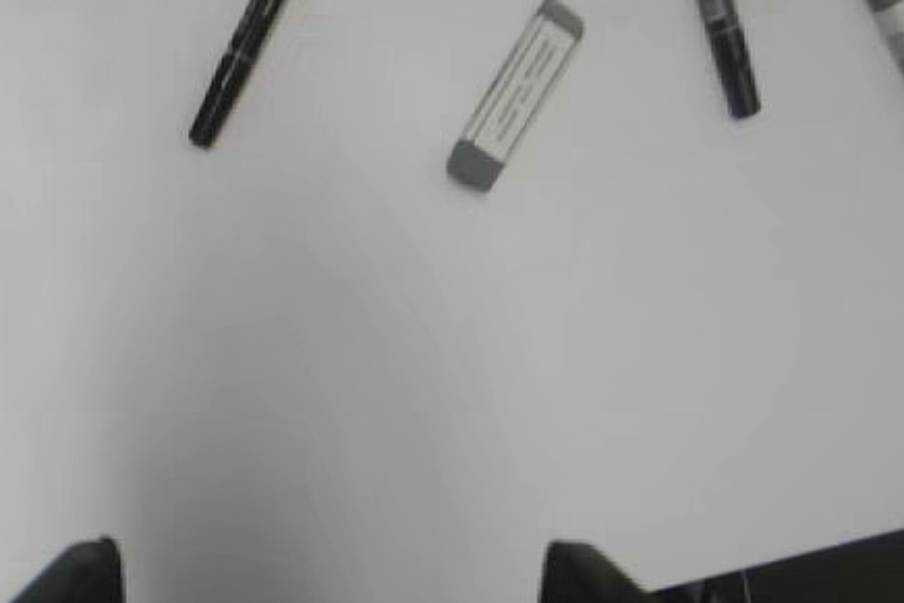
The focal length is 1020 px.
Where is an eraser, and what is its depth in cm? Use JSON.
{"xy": [535, 67], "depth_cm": 31.2}
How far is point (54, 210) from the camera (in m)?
0.301
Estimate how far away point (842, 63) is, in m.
0.338
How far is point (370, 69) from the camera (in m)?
0.314
